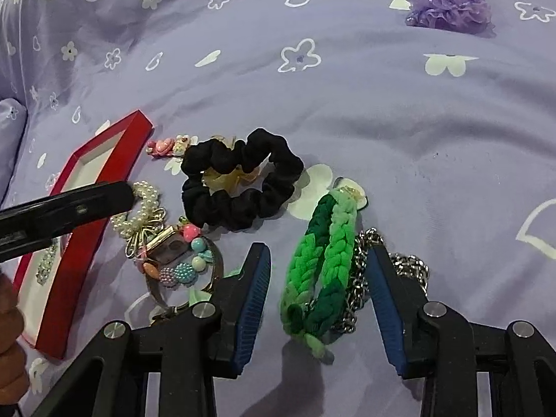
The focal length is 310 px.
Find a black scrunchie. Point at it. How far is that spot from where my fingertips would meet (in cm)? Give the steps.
Where the fingertips would meet: at (317, 256), depth ~ 12.9 cm
Black scrunchie: at (218, 209), depth ~ 18.5 cm
Forward = object depth - fingertip depth = 18.5 - 12.9 = 5.6 cm
Right of the fingertips ~ -6.2 cm
Down from the fingertips ~ -1.3 cm
Distance = sqrt(forward**2 + right**2 + down**2) = sqrt(5.6**2 + (-6.2)**2 + (-1.3)**2) = 8.5 cm
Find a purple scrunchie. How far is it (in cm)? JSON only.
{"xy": [449, 5], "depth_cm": 22.0}
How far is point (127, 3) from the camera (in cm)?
42.4
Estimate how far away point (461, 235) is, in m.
0.133
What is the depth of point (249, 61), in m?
0.310
